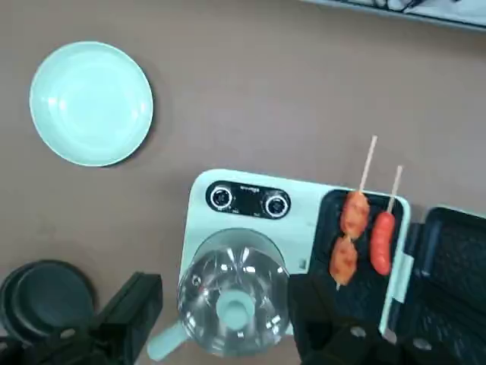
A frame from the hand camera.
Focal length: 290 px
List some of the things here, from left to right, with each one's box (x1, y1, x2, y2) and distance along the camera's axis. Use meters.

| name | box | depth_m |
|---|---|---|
| light green plate | [30, 42, 153, 167] | 0.486 |
| glass pot lid | [178, 229, 289, 356] | 0.362 |
| orange meat skewer | [330, 135, 377, 290] | 0.448 |
| red sausage skewer | [371, 166, 402, 276] | 0.454 |

